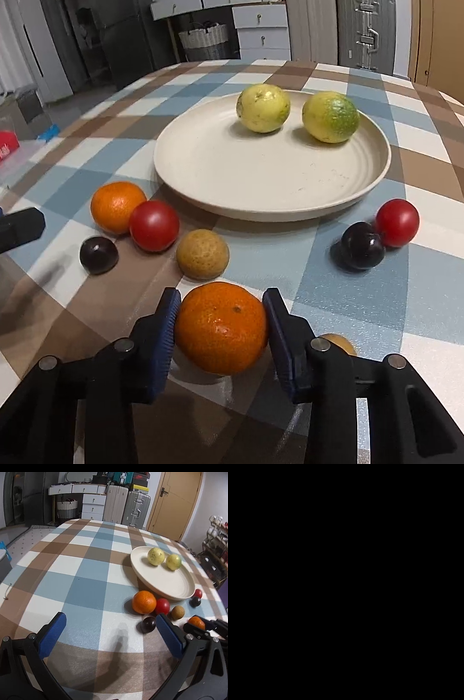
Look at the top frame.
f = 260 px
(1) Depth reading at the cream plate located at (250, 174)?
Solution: 20.6 cm.
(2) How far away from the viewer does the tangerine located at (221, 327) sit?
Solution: 9.4 cm.
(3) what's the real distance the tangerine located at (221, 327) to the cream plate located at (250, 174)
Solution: 13.9 cm.
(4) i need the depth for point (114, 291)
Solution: 15.2 cm.
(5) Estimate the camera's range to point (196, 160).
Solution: 22.7 cm.
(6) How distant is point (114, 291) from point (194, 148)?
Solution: 15.0 cm.
